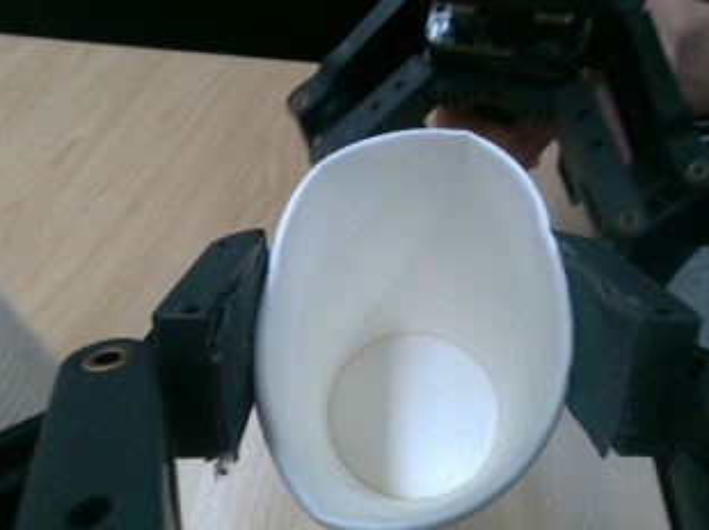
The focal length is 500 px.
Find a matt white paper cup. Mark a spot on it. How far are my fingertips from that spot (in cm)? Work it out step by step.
Where the fingertips would meet: at (417, 283), depth ≈ 11.2 cm
Matt white paper cup: at (415, 332), depth ≈ 14.9 cm
Ahead = object depth - fingertip depth = 14.9 - 11.2 = 3.7 cm
Right of the fingertips ≈ 0.3 cm
Down from the fingertips ≈ 1.5 cm
Straight-line distance = √(ahead² + right² + down²) = √(3.7² + 0.3² + 1.5²) = 4.0 cm
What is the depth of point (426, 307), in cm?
14.3
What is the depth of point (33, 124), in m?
0.39
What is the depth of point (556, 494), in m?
0.22
